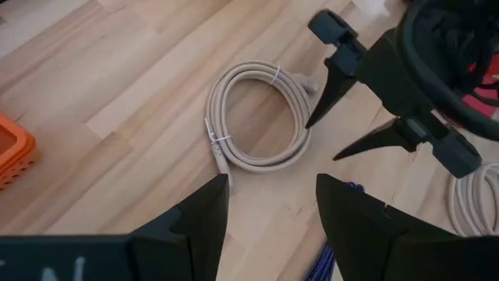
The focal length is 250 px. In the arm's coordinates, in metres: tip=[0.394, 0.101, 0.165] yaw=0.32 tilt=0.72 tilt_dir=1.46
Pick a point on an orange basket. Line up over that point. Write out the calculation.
Orange basket: pixel (19, 154)
Going straight down, the gripper lands at: (205, 205)
Gap right in the image: about -0.139 m
Gap up in the image: about 0.027 m
Image right, in the arm's axes = (cos(yaw), sin(yaw)) = (cos(0.32), sin(0.32)) = (0.949, 0.315)
Image up, in the arm's axes = (-sin(yaw), cos(yaw)) = (-0.315, 0.949)
Move = gap right * image right + gap up * image up = -0.139 * (0.949, 0.315) + 0.027 * (-0.315, 0.949) = (-0.140, -0.018) m
Goal = tip + move = (0.394, 0.101) + (-0.140, -0.018) = (0.254, 0.083) m
Distance to move = sqrt((-0.140)^2 + (-0.018)^2) = 0.141 m
Lined up before the move (within 0.02 m)? 0.141 >= 0.02, so no
